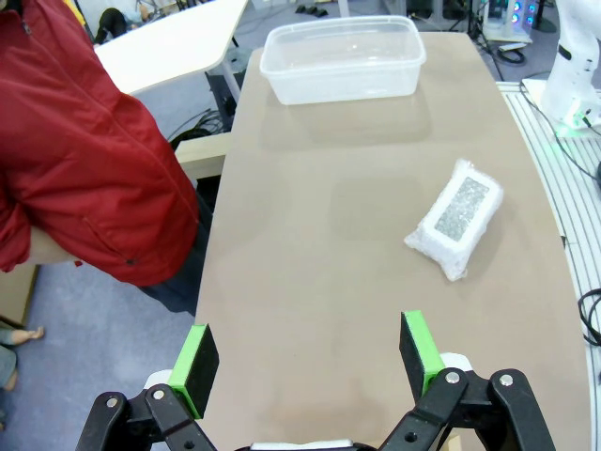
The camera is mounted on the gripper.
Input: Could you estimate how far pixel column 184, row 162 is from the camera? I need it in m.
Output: 1.668 metres
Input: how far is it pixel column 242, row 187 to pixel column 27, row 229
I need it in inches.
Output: 15.6 inches
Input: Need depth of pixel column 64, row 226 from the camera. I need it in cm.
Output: 48.4 centimetres
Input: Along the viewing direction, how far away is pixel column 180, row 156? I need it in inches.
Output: 67.1 inches
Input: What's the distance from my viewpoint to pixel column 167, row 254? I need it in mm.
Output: 680 millimetres
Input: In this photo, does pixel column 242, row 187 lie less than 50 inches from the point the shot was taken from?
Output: yep
